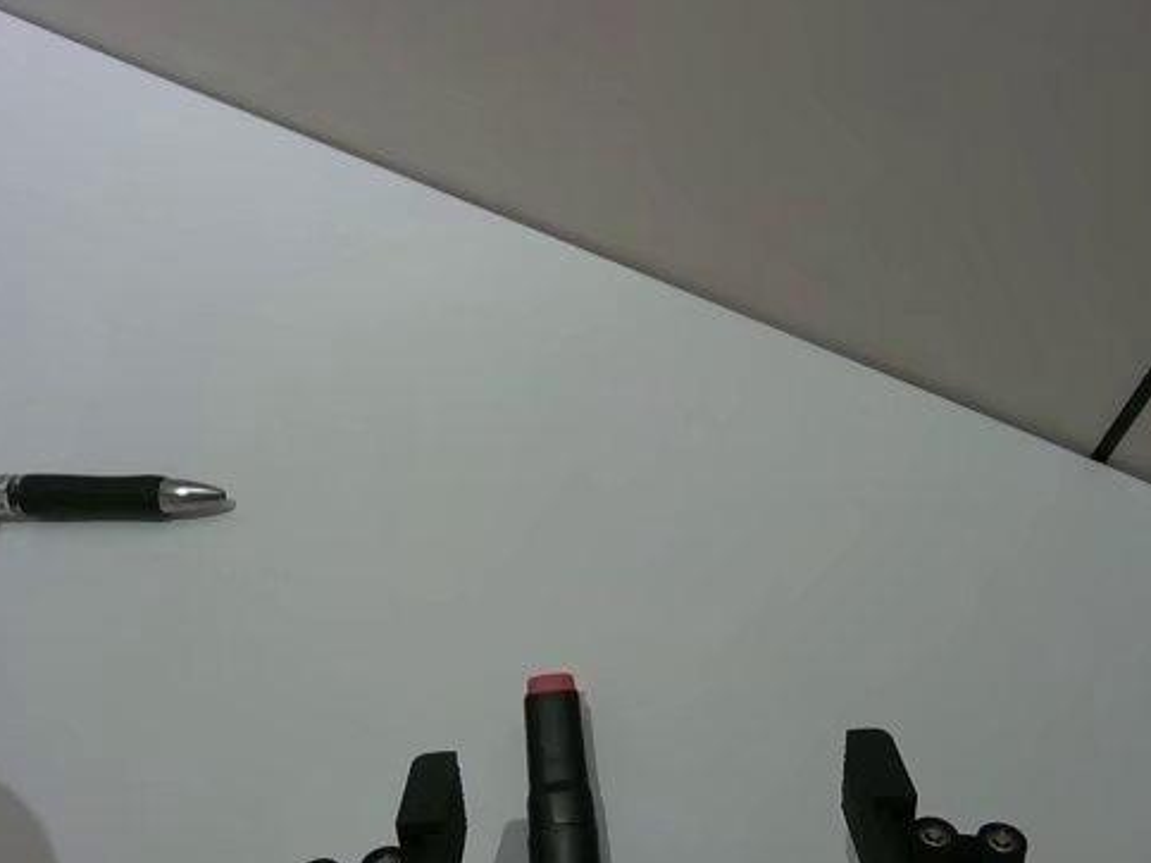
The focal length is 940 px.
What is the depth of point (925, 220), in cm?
25.7
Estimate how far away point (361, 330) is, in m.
0.323
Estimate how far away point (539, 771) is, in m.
0.223
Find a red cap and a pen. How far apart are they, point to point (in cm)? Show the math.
Red cap: at (549, 683), depth ≈ 23.4 cm
Pen: at (565, 830), depth ≈ 21.4 cm
Offset across the image ≈ 3.0 cm
Depth offset = 23.4 − 21.4 = 2.0 cm
Total distance = √(offset across the image² + depth offset²) = √(3.0² + 2.0²) = 3.6 cm
